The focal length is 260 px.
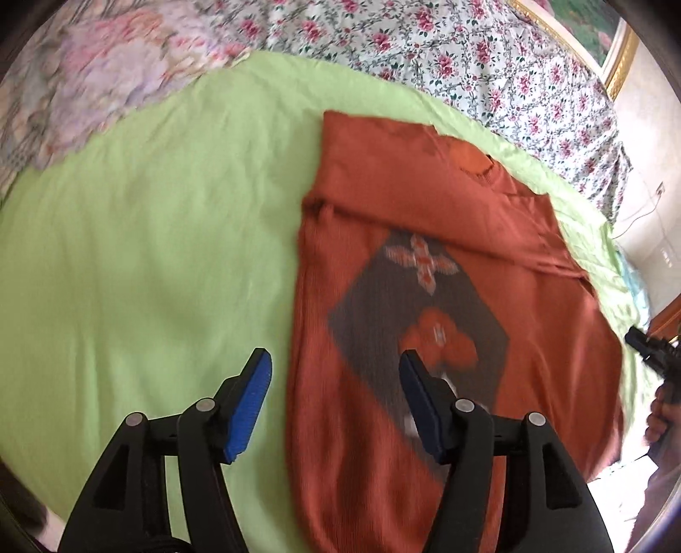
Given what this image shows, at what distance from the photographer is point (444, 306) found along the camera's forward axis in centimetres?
19.5

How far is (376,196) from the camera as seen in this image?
0.757 ft

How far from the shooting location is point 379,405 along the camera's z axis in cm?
14.0

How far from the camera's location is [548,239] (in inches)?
13.32

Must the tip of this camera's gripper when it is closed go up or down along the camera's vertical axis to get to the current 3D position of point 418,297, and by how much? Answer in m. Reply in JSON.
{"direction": "up", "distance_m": 0.026}

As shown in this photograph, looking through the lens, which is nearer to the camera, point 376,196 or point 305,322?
point 305,322

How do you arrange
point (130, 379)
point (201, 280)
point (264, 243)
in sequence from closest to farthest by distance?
1. point (130, 379)
2. point (201, 280)
3. point (264, 243)

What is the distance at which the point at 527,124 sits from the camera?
1.417ft

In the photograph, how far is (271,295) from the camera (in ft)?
0.542

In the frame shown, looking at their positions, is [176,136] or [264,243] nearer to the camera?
[264,243]

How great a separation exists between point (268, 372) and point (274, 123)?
312 mm

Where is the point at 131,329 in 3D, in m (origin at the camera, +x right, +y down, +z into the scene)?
(-0.124, 0.026, 0.123)

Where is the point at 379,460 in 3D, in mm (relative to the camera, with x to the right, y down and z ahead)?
(25, 98, 122)

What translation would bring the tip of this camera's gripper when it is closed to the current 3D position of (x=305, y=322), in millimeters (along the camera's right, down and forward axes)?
(-17, -13, 24)

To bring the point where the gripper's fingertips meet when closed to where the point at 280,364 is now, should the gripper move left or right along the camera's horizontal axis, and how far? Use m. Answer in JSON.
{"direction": "left", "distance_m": 0.031}

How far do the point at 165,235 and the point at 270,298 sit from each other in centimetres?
9.7

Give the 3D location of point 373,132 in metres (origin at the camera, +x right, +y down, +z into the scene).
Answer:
(0.053, -0.211, 0.314)

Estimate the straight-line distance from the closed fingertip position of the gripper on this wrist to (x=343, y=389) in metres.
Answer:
0.026

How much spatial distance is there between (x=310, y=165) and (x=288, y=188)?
0.170 ft

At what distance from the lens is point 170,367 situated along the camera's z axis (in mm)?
121

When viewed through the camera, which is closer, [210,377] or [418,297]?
[210,377]

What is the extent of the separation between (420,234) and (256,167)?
0.566 ft

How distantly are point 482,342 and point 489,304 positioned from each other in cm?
4.7

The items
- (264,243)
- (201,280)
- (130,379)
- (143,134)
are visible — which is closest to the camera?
(130,379)

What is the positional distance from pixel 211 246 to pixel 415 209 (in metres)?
0.189

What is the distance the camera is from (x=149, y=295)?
13.8 centimetres

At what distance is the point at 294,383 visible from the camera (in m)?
0.135
